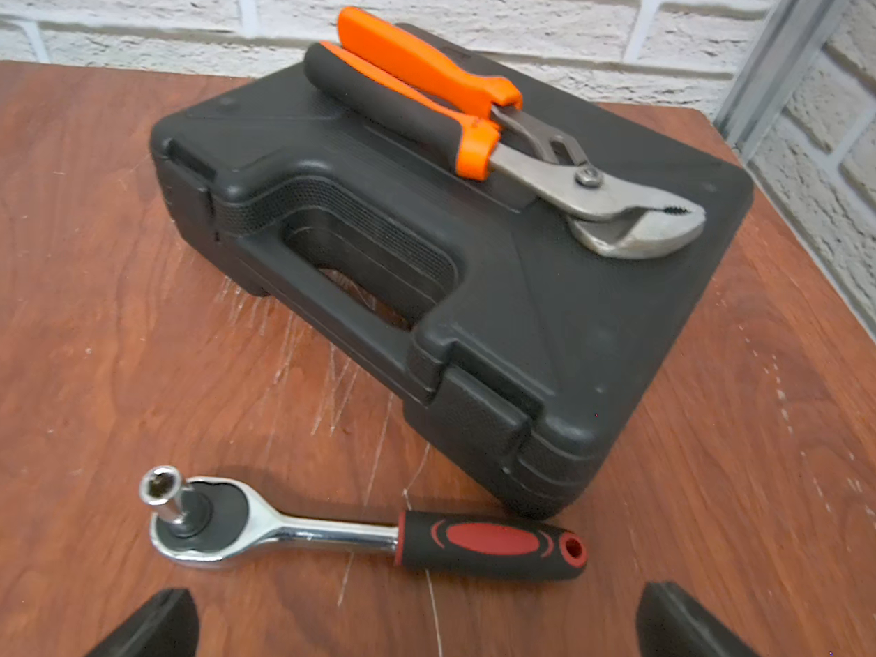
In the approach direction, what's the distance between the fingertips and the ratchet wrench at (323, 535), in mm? 50 mm
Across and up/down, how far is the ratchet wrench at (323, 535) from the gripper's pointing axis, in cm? 3.4 cm left, then 3.3 cm down
